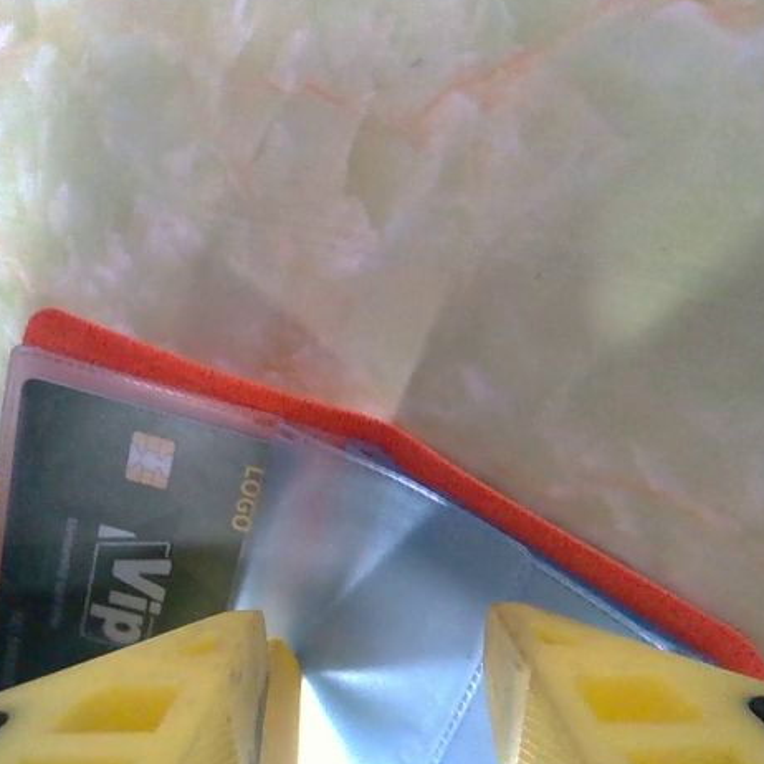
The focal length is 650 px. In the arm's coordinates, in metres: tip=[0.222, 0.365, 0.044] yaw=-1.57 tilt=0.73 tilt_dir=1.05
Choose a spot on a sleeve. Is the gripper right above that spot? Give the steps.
Sleeve: pixel (392, 584)
Where the gripper would land: (458, 585)
Gap right in the picture ≈ -0.012 m
Gap up in the picture ≈ -0.002 m
Picture right, in the arm's axes = (cos(yaw), sin(yaw)) = (cos(-1.57), sin(-1.57)) = (0.001, -1.000)
Picture up, in the arm's axes = (-sin(yaw), cos(yaw)) = (1.000, 0.001)
Move = gap right × picture right + gap up × picture up = -0.012 × (0.001, -1.000) + (-0.002) × (1.000, 0.001) = (-0.002, 0.012) m
Target = tip + move = (0.222, 0.365) + (-0.002, 0.012) = (0.220, 0.377) m
Distance to move = √((-0.002)² + 0.012²) = 0.012 m
Lined up (within 0.02 m)? 0.012 < 0.02, so yes
